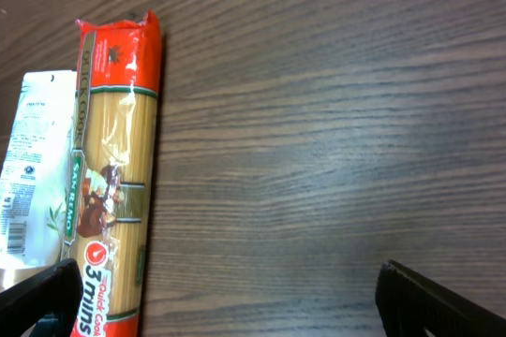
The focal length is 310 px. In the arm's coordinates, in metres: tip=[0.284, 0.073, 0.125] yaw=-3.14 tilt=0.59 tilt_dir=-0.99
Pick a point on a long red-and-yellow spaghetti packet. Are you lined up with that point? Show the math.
Long red-and-yellow spaghetti packet: pixel (113, 160)
Spot straight below the gripper: (291, 225)
Gap right in the image ~ -0.136 m
Gap up in the image ~ 0.048 m
Image right, in the arm's axes = (cos(yaw), sin(yaw)) = (cos(-3.14), sin(-3.14)) = (-1.000, -0.002)
Image up, in the arm's axes = (-sin(yaw), cos(yaw)) = (0.002, -1.000)
Move = gap right * image right + gap up * image up = -0.136 * (-1.000, -0.002) + 0.048 * (0.002, -1.000) = (0.136, -0.048) m
Target = tip + move = (0.284, 0.073) + (0.136, -0.048) = (0.420, 0.025) m
Distance to move = sqrt(0.136**2 + (-0.048)**2) = 0.144 m
Lined up (within 0.02 m)? 0.144 >= 0.02, so no
